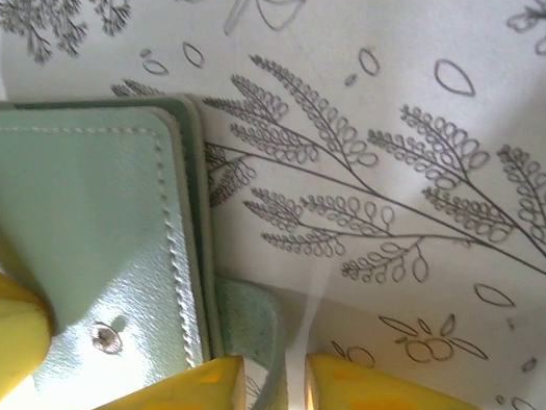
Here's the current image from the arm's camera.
[request] depth of point (x=89, y=123)
[reply] 7.9 cm
[request] How far is point (x=482, y=293) from where the picture was taken?
[reply] 7.0 cm
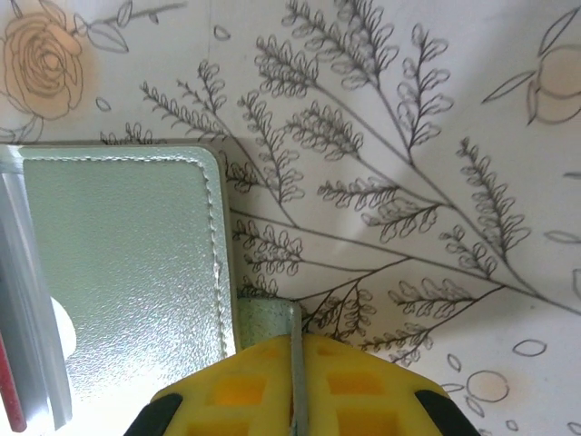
[request] depth of point (x=167, y=307)
[reply] 9.4 cm
[request] How far is point (x=354, y=184) from where the picture was taken?
[reply] 8.0 cm
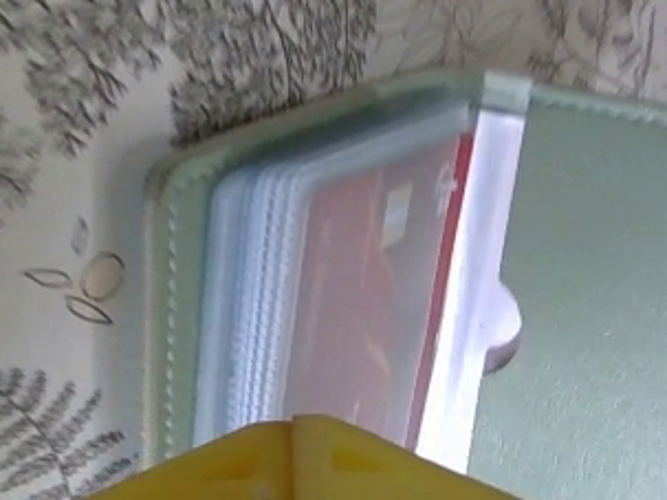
[request] depth of point (x=212, y=346)
[reply] 13.2 cm
[request] How far is point (x=236, y=201) from where the picture was taken?
[reply] 12.1 cm
